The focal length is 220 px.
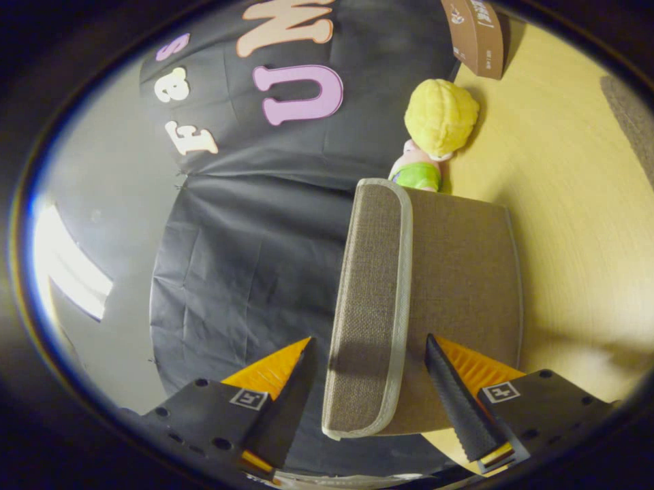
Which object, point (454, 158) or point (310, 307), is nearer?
point (454, 158)

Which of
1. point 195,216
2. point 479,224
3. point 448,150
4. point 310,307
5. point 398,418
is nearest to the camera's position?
point 398,418

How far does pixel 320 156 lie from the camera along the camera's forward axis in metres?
0.85

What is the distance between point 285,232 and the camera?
955 millimetres

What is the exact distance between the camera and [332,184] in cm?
93.3

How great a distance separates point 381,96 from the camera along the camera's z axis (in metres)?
0.53

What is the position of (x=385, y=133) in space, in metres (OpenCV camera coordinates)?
(0.179, -0.443, 0.656)

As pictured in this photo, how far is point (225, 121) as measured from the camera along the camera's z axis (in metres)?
0.73

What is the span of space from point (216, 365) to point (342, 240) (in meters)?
0.91

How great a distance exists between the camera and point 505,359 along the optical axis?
12.4 centimetres

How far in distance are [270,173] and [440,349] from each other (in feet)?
3.44

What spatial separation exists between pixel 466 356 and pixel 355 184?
2.900 feet

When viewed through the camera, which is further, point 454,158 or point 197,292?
point 197,292

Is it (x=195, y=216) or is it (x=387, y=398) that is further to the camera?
(x=195, y=216)

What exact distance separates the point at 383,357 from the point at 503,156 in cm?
29.2

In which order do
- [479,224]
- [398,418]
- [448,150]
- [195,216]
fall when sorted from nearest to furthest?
[398,418]
[479,224]
[448,150]
[195,216]

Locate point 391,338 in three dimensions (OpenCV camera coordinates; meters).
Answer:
(0.039, 0.069, 0.126)

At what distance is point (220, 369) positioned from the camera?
0.81 meters

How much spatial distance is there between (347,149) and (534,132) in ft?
2.36

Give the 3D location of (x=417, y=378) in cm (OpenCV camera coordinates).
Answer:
(6.0, 11.1, 12.4)

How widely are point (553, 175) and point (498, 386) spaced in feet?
0.69

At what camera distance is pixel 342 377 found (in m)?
0.12

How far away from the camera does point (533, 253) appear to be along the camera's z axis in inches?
5.87
